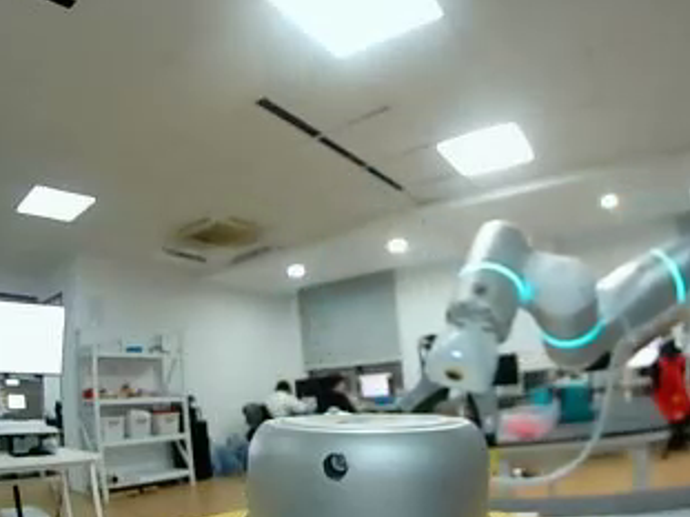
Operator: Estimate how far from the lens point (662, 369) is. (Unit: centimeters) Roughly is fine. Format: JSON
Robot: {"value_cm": 338}
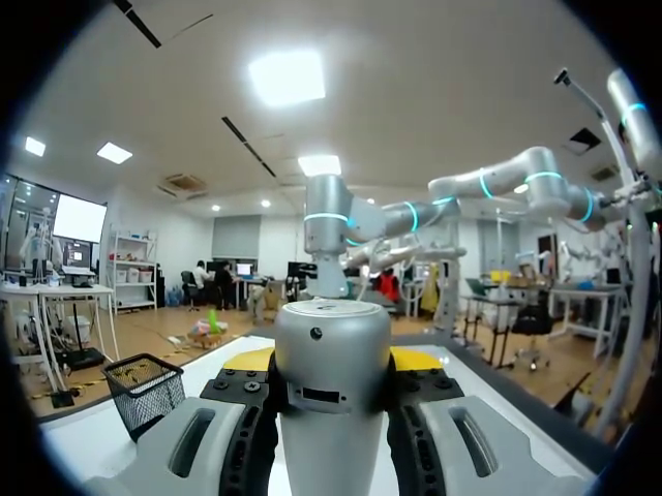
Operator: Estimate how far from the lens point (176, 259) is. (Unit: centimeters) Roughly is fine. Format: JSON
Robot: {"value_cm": 441}
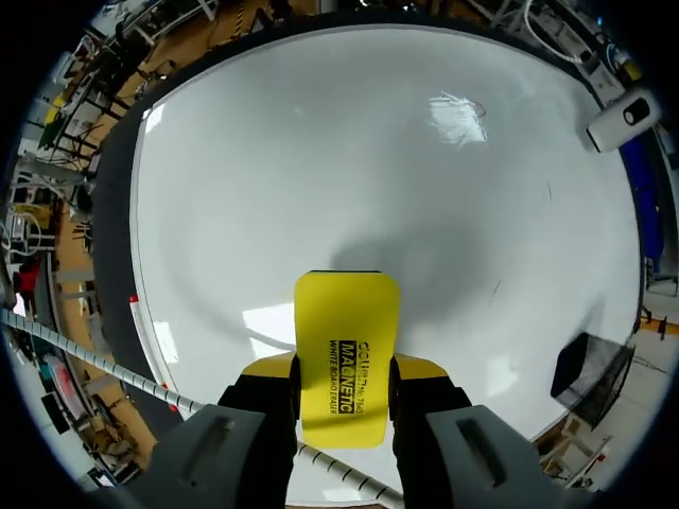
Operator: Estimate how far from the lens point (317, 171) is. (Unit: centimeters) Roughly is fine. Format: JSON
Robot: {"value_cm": 16}
